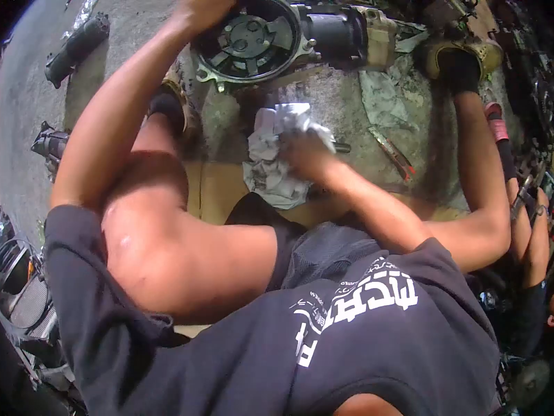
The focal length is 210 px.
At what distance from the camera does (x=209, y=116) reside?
0.47m

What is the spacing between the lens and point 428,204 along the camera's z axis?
50.1cm

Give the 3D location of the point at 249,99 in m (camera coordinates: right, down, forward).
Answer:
(-0.067, -0.257, 0.456)

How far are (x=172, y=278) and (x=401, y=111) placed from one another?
1.854 ft

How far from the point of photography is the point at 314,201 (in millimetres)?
606

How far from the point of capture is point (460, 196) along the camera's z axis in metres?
0.49

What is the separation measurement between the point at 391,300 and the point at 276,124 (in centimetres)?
40.2

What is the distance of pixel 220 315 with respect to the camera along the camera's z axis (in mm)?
193

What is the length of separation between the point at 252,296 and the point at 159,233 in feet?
0.45

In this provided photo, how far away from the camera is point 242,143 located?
48.9 centimetres

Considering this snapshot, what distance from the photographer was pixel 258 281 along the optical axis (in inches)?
10.26

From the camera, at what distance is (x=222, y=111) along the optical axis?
468mm

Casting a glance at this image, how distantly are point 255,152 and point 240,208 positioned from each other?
0.423 ft

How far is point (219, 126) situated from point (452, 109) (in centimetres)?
64.3

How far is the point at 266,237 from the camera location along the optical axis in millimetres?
329

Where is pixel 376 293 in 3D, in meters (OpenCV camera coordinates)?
(0.104, 0.090, 0.194)

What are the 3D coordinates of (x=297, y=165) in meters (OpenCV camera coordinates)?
(0.041, -0.085, 0.422)
